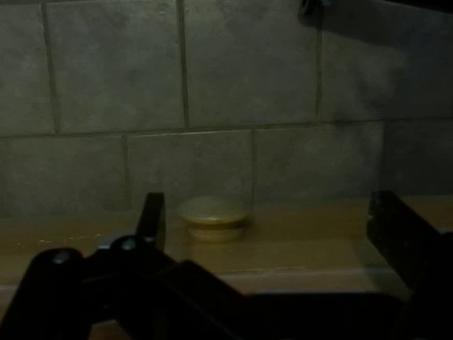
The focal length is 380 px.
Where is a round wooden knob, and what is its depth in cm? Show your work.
Location: (214, 216)
Opposite edges: (181, 216), (247, 222)
Apparent size = sqrt((247 - 181)**2 + (222 - 216)**2) = 66 px
True size ~ 3.8 cm
Distance from the camera = focal length * true size / apparent size = 380 * 3.8 / 66 = 21.9 cm
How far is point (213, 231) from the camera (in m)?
0.212
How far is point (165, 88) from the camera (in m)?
0.880
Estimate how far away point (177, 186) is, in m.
0.920
